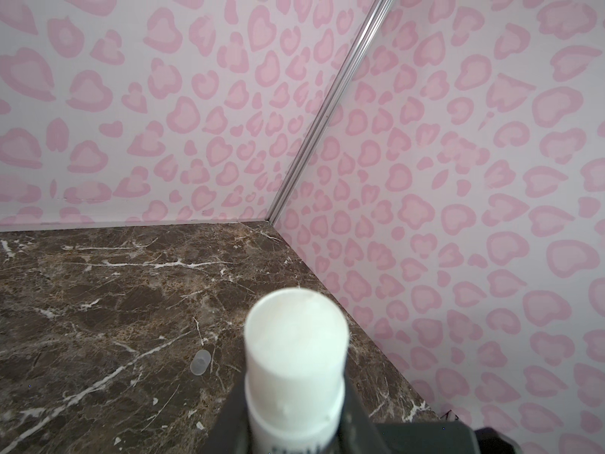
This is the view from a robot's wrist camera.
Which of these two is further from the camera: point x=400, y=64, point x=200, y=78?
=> point x=400, y=64
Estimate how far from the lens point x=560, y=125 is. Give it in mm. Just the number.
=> 526
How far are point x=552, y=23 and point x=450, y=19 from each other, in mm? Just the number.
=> 191
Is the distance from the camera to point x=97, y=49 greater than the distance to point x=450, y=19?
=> no
